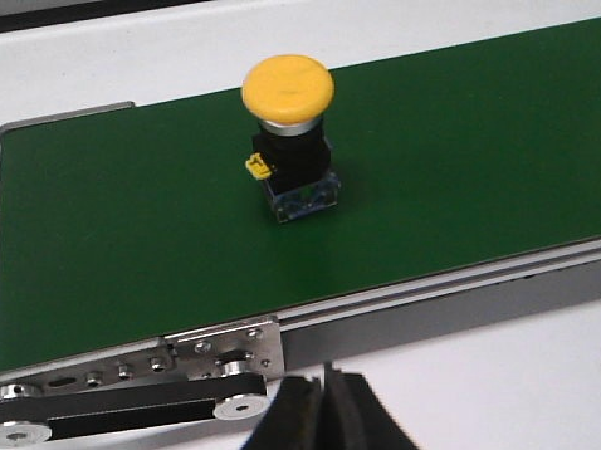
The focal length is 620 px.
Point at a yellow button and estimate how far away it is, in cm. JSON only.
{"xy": [288, 88], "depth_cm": 25.6}
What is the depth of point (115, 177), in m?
0.332
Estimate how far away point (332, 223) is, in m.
0.311
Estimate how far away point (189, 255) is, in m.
0.304
